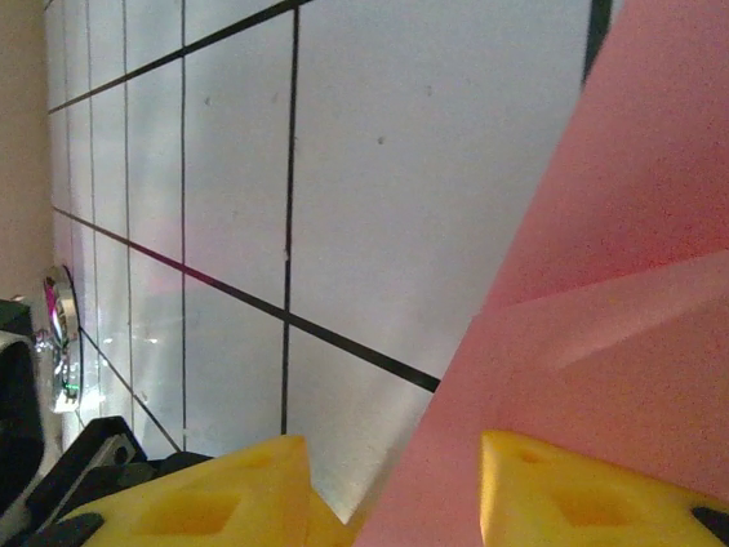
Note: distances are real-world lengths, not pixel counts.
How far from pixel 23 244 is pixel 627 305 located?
0.692 meters

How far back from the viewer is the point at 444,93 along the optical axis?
0.111 metres

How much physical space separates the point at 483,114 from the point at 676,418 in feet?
0.217

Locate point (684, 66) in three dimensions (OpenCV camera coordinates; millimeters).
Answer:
(48, -31, 74)

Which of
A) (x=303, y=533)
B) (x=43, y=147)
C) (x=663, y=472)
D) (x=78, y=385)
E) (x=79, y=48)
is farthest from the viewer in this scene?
(x=43, y=147)

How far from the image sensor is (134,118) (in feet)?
0.984

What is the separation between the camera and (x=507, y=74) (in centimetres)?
9.9

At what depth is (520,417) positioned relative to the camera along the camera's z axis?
3.42 inches

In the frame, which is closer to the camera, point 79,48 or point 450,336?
point 450,336

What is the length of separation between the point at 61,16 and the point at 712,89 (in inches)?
21.35

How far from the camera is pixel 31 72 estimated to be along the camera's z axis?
1.900 ft

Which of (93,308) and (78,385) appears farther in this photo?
(78,385)

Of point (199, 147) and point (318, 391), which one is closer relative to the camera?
point (318, 391)

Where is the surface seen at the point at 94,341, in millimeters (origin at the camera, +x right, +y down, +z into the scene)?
(-227, 57, 433)

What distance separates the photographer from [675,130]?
0.248ft

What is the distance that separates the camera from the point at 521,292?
3.90 inches

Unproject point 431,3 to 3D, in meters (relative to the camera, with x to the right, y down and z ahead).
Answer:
(0.015, -0.061, 0.113)

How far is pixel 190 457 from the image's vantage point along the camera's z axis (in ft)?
0.504

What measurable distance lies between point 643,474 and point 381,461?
7.9cm

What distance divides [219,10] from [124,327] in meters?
0.230

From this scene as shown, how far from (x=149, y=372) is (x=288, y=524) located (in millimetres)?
262

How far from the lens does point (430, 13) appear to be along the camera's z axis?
0.372ft

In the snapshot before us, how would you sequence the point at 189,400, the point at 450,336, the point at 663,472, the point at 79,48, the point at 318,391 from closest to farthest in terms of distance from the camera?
the point at 663,472 → the point at 450,336 → the point at 318,391 → the point at 189,400 → the point at 79,48
